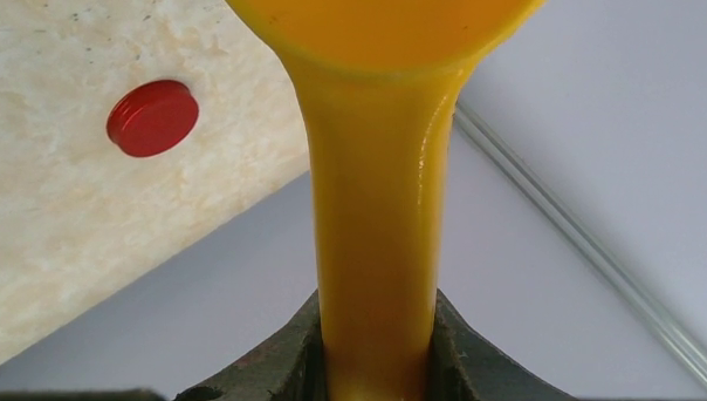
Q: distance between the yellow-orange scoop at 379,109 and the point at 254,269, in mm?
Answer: 610
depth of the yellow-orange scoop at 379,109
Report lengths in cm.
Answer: 7.3
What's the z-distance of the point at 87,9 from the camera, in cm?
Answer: 28.0
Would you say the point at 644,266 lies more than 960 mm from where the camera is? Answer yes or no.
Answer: no
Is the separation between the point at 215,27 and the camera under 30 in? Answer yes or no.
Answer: yes
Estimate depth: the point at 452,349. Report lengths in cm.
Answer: 9.1
